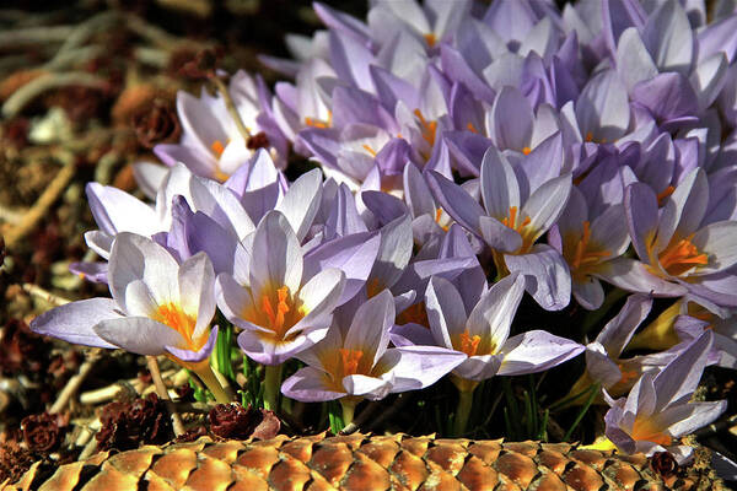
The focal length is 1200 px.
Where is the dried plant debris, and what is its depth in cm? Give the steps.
Pixel: (134, 424)
Opposite edges: (95, 436), (168, 416)
Apparent span = sqrt((168 - 95)**2 + (436 - 416)**2) = 76 px
Physical span ~ 2.1 cm
Distance = focal length * physical span / apparent span = 1200 * 2.1 / 76 = 33.2 cm
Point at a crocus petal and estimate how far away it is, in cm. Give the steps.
Pixel: (77, 322)
Opposite edges: (31, 328), (122, 316)
Apparent span = sqrt((122 - 31)**2 + (328 - 316)**2) = 92 px
Physical span ~ 2.5 cm
Distance = focal length * physical span / apparent span = 1200 * 2.5 / 92 = 32.6 cm
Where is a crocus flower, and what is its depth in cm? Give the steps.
Pixel: (146, 308)
Opposite edges: (36, 318), (213, 313)
Apparent span = sqrt((213 - 36)**2 + (318 - 313)**2) = 177 px
Physical span ~ 4.7 cm
Distance = focal length * physical span / apparent span = 1200 * 4.7 / 177 = 31.9 cm
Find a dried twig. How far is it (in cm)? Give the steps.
Pixel: (165, 394)
Opposite edges: (148, 356), (181, 433)
Apparent span = sqrt((181 - 148)**2 + (433 - 356)**2) = 84 px
Physical span ~ 2.5 cm
Distance = focal length * physical span / apparent span = 1200 * 2.5 / 84 = 35.7 cm
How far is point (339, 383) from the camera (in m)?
0.325
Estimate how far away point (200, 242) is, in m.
0.323
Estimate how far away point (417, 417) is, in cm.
36.0
